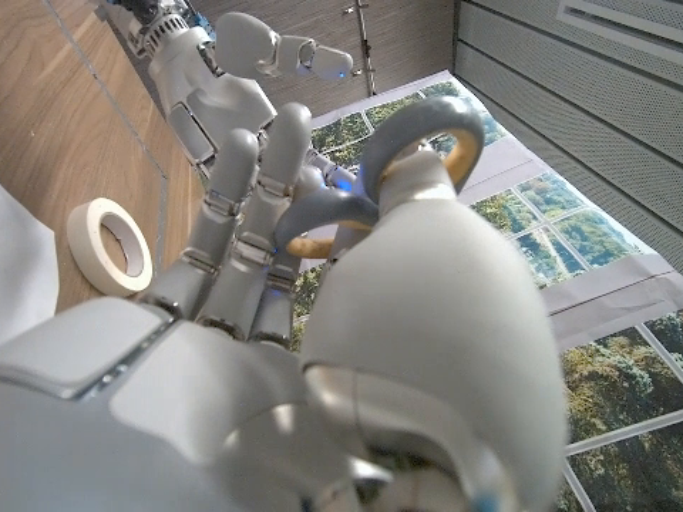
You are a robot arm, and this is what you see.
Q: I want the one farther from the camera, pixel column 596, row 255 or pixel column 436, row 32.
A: Pixel column 436, row 32, by depth.
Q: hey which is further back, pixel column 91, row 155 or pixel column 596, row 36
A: Pixel column 596, row 36 is the farther one.
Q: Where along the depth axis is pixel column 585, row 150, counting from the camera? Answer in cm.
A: About 151.5 cm from the camera.
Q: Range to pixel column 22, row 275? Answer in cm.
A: Close to 25.0 cm.
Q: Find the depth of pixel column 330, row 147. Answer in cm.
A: That's 102.9 cm.
